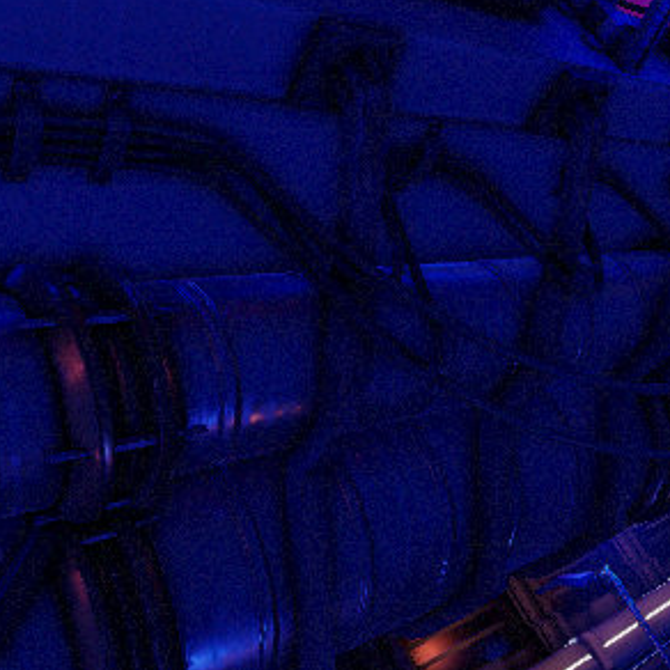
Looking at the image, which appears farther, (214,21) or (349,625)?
(349,625)

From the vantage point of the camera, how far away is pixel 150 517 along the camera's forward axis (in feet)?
11.7

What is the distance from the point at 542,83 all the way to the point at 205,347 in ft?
7.08

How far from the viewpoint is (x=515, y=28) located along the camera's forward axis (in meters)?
3.77

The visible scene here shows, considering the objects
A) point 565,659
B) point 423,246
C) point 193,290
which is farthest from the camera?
point 565,659

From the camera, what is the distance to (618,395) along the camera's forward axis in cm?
552

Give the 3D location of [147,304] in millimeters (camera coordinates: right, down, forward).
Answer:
(-730, -92, 3029)

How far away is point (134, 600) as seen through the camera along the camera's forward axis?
331 centimetres

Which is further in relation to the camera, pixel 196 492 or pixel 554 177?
pixel 554 177

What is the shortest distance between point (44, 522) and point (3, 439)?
0.56m

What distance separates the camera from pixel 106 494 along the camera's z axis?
2828 millimetres

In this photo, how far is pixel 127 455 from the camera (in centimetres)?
293

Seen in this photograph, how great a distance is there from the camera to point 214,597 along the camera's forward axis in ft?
11.5

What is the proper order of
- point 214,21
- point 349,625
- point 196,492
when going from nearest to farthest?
point 214,21
point 196,492
point 349,625

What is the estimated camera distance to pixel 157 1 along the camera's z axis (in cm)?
260

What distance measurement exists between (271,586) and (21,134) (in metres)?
2.33

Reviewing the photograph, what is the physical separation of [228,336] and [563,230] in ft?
6.51

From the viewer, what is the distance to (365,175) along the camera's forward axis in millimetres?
3081

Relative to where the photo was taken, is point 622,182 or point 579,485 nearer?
point 622,182

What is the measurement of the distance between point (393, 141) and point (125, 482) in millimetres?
2059

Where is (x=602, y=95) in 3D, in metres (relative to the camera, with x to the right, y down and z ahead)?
(1.41, -1.20, 4.10)

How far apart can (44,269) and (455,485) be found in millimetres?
2847

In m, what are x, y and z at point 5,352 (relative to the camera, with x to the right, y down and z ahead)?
(-1.13, 0.09, 2.65)
